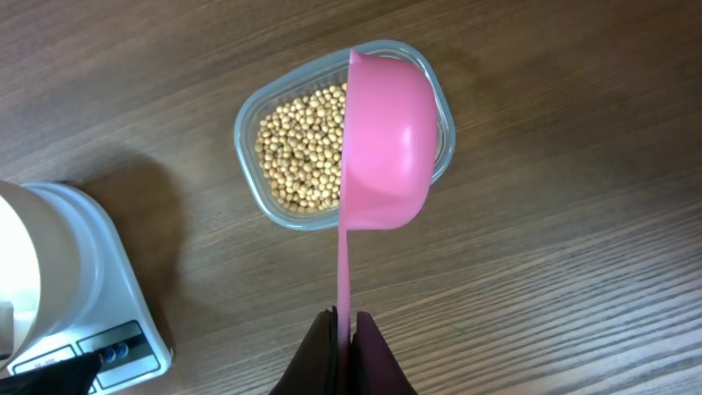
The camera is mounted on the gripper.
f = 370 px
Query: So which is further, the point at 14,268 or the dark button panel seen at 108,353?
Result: dark button panel seen at 108,353
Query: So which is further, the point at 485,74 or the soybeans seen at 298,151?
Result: point at 485,74
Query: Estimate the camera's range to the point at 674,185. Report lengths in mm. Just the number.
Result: 330
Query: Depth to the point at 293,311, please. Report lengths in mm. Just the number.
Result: 356
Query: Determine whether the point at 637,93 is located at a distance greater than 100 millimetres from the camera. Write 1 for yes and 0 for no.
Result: 1
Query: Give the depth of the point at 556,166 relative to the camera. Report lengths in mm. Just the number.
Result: 336
